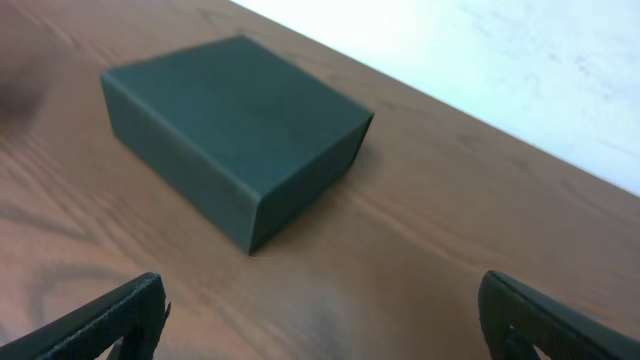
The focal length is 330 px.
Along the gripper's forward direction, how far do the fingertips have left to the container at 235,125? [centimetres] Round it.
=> 20 centimetres
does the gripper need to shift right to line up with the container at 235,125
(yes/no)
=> no
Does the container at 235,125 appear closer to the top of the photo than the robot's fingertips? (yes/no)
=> yes
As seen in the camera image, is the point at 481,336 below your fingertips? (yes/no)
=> yes
